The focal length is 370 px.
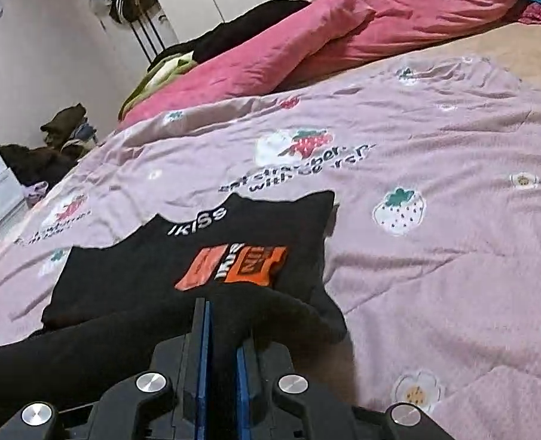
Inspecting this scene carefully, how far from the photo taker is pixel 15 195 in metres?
1.632

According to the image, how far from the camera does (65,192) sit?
0.925 m

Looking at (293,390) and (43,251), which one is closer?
(293,390)

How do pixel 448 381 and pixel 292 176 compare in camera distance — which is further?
pixel 292 176

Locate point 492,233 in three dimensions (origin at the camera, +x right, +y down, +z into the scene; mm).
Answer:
(208, 12, 296)

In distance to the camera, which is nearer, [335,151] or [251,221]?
[251,221]

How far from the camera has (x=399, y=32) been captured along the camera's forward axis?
930 mm

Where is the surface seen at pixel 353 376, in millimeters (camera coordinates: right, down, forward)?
(59, 106, 231)

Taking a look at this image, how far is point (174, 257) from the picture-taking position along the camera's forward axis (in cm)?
45.4

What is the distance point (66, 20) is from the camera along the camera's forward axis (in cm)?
269.9

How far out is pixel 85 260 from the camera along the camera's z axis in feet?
1.631

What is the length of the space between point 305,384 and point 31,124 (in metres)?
2.840

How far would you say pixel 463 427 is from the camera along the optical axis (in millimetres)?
165

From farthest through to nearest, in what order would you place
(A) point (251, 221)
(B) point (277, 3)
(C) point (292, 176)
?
(B) point (277, 3), (C) point (292, 176), (A) point (251, 221)

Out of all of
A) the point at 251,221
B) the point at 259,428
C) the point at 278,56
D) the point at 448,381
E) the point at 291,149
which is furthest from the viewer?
the point at 278,56

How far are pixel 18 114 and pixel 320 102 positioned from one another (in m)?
2.361

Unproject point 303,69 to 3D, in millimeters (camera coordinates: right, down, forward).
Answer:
(105, -431, 996)

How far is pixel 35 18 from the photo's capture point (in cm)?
230.9

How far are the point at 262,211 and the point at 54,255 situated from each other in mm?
434

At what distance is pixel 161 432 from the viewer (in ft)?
0.207

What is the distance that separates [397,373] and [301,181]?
33.8 centimetres

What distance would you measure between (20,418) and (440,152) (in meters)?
0.475

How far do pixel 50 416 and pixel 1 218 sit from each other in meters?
1.980
